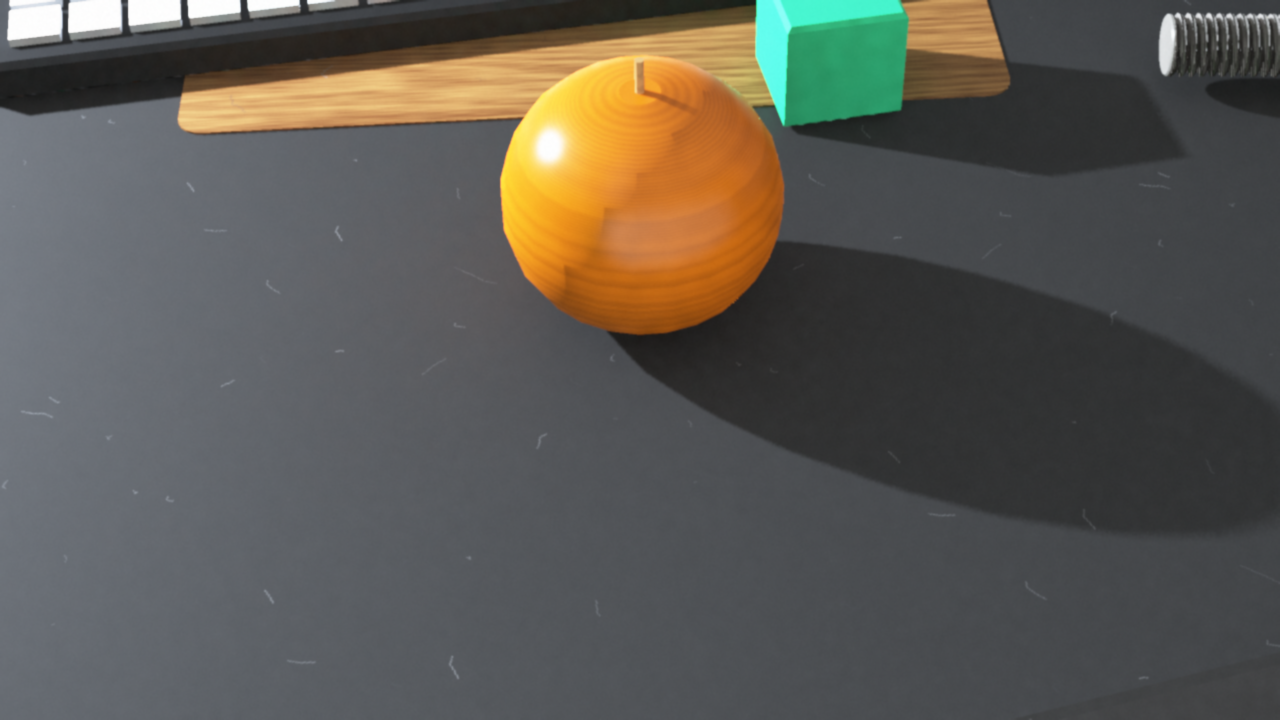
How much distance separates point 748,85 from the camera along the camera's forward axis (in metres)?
0.654

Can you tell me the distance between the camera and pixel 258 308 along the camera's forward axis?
0.586m

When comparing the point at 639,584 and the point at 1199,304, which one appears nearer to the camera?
the point at 639,584

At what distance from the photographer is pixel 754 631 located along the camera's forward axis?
50.1 cm

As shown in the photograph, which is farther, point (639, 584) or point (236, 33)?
point (236, 33)

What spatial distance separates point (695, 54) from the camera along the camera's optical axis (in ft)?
2.187

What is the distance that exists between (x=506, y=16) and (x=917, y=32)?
13.4 centimetres

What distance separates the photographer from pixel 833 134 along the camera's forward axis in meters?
0.637

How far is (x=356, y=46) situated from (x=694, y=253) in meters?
0.187

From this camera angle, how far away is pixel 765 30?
2.108ft

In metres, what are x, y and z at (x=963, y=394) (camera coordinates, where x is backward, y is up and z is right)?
(-0.556, -0.009, 0.088)

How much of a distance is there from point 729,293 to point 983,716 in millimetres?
134

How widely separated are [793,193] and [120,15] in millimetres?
227

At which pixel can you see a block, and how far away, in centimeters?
[832,57], 62.2 centimeters

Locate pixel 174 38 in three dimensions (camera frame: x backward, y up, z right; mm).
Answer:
(-656, 103, -149)

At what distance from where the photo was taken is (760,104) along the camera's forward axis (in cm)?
64.7

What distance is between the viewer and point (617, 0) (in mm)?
673

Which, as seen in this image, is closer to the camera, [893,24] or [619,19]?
[893,24]
